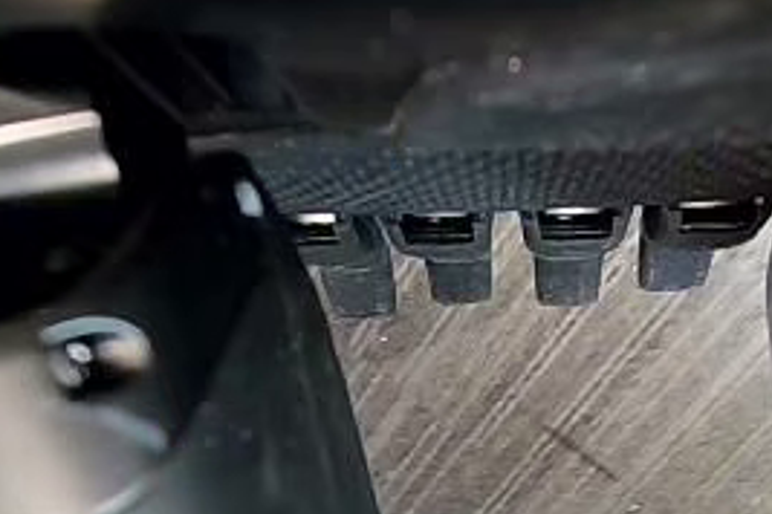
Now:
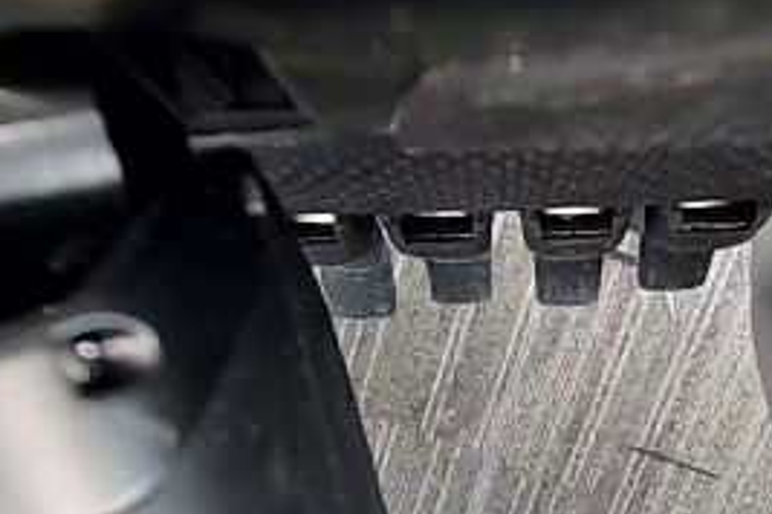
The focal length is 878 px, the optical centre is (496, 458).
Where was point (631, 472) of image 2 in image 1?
[538, 449]
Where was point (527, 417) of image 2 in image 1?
[456, 366]
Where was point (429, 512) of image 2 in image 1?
hidden
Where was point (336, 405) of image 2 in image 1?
on the gripper
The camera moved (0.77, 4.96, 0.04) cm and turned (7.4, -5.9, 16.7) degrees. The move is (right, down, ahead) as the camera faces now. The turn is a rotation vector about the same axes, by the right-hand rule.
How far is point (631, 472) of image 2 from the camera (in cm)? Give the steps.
Match in image 1: (538, 449)
Lens distortion: small
With the camera's turn undone = (538, 449) rotated by (-7.4, 5.9, -16.7) degrees = (641, 537)
Disparity in y = 537 − 472 = 65 px
Pixels from centre = 537 − 458 = 79 px
Depth = (focal length × move down − pixels from centre × move ahead) ÷ disparity = (878 × 4.96 − 79 × 0.04) ÷ 65 = (4354.88 − 3.16) ÷ 65 = 4351.72 ÷ 65 = 66.9 cm
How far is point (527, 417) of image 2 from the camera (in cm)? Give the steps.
Match in image 1: (456, 366)
Lens distortion: small
With the camera's turn undone = (456, 366) rotated by (-7.4, 5.9, -16.7) degrees = (537, 480)
Disparity in y = 480 − 417 = 63 px
Pixels from centre = 480 − 458 = 22 px
Depth = (focal length × move down − pixels from centre × move ahead) ÷ disparity = (878 × 4.96 − 22 × 0.04) ÷ 63 = (4354.88 − 0.88) ÷ 63 = 4354 ÷ 63 = 69.1 cm
